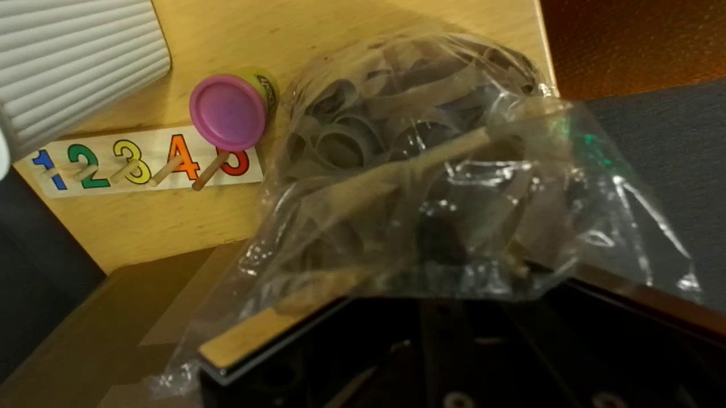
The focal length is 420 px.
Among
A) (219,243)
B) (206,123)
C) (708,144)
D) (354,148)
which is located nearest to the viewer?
(354,148)

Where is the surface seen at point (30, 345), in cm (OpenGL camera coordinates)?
(-32.6, -13.9, -41.0)

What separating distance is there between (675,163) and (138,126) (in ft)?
4.074

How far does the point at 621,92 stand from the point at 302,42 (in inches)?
9.54

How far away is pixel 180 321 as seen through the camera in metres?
0.305

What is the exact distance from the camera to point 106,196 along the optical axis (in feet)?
1.272

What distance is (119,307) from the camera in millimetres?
350

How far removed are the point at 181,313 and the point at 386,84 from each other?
9.25 inches

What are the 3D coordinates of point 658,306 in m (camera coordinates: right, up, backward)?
(0.068, -0.024, -0.096)

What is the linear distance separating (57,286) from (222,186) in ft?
0.786

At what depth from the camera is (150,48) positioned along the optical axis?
28.7 cm

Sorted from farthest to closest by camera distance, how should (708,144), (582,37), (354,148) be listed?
(708,144), (582,37), (354,148)

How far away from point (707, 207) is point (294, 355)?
1.407 m

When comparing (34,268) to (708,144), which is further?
(708,144)

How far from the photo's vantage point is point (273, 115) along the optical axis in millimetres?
305

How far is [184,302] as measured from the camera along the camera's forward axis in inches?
12.78

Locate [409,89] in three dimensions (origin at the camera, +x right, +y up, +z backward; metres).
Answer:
(0.022, 0.052, -0.189)

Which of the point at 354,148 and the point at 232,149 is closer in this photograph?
the point at 354,148

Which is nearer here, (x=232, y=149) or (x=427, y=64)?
(x=427, y=64)

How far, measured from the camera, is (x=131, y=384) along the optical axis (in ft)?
0.854

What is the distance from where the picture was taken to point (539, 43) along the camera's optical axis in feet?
0.893

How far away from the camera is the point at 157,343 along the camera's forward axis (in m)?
0.289
